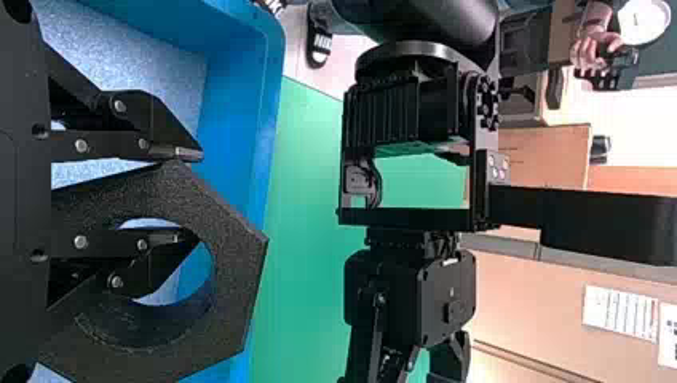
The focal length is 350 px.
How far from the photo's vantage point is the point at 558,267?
6.789ft

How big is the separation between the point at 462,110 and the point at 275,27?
18.4 cm

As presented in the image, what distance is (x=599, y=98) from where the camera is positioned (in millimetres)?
2580

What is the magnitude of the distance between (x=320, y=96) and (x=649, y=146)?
2.843m

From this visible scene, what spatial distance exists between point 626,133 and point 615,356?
1.568 meters

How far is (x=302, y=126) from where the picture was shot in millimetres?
463

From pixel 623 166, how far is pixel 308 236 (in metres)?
2.526

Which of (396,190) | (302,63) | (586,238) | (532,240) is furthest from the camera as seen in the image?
(532,240)

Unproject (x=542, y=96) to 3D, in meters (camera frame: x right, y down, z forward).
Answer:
(1.349, -0.657, 2.285)

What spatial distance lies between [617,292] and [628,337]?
225mm

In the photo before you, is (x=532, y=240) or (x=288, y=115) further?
(x=532, y=240)

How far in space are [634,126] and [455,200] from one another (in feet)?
7.689

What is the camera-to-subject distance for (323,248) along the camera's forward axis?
0.512 m

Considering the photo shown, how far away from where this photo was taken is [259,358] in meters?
0.434

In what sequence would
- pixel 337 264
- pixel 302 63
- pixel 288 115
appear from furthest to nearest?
pixel 302 63 → pixel 337 264 → pixel 288 115

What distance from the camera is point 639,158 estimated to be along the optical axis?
2361mm

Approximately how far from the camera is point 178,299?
0.329 m

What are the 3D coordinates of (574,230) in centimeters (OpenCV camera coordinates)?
(10.0, 1.5, 14.6)

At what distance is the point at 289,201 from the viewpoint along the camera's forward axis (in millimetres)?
455

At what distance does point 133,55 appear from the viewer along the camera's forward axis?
282mm

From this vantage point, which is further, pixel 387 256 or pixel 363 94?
pixel 363 94

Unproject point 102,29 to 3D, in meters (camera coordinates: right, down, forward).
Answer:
(-0.185, -0.129, 0.266)
